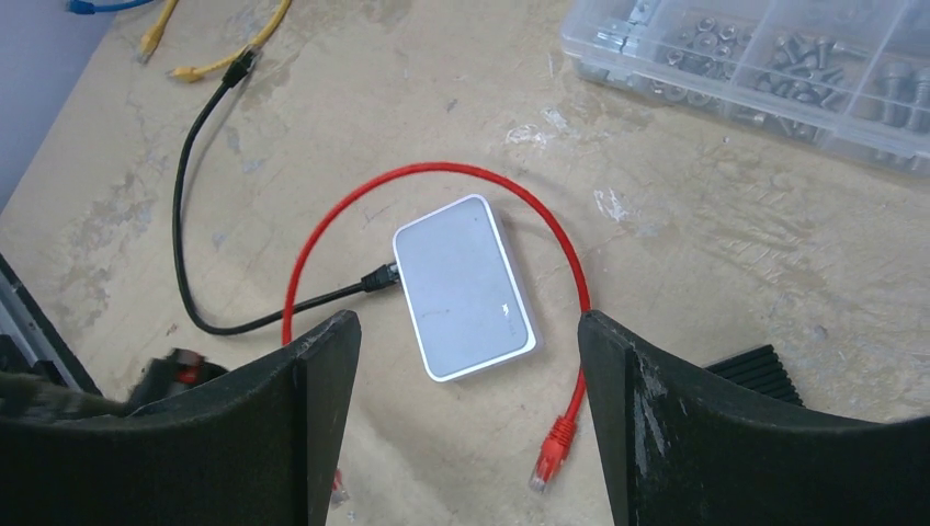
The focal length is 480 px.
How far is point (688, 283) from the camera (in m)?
0.262
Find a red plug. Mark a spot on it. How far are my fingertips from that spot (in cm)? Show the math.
Where the fingertips would meet: pixel (467, 354), depth ~ 14.8 cm
Red plug: pixel (556, 444), depth ~ 26.3 cm
Forward = object depth - fingertip depth = 26.3 - 14.8 = 11.5 cm
Right of the fingertips ~ 4.8 cm
Down from the fingertips ~ 7.1 cm
Straight-line distance = sqrt(forward**2 + right**2 + down**2) = sqrt(11.5**2 + 4.8**2 + 7.1**2) = 14.3 cm
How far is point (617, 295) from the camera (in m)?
0.275
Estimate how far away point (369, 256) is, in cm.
34.5
